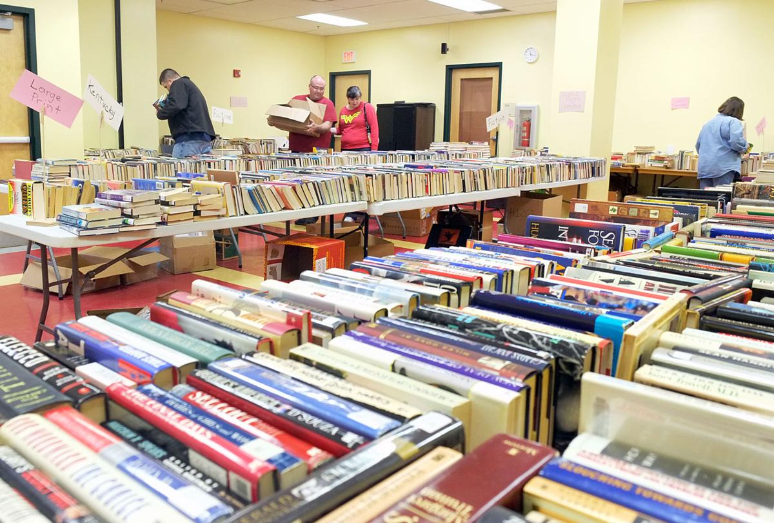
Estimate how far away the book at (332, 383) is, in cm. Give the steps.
Edge pixels: (253, 353), (414, 416)
Actual size ≈ 25.4 cm
Size in the image = √((414 - 253)² + (416 - 353)²) = 173 px
Focal length ≈ 640 px
Distance = focal length × actual size / size in the image = 640 × 25.4 / 173 = 94.0 cm
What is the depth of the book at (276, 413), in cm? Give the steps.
Edge pixels: (188, 376), (355, 449)
Actual size ≈ 24.1 cm
Size in the image = √((355 - 188)² + (449 - 376)²) = 182 px
Distance = focal length × actual size / size in the image = 640 × 24.1 / 182 = 84.7 cm
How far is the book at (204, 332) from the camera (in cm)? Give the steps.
Edge pixels: (150, 309), (271, 353)
Actual size ≈ 23.2 cm
Size in the image = √((271 - 150)² + (353 - 309)²) = 129 px
Distance = focal length × actual size / size in the image = 640 × 23.2 / 129 = 115.1 cm
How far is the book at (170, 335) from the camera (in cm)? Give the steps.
Edge pixels: (109, 314), (219, 359)
Actual size ≈ 20.8 cm
Size in the image = √((219 - 109)² + (359 - 314)²) = 119 px
Distance = focal length × actual size / size in the image = 640 × 20.8 / 119 = 111.9 cm
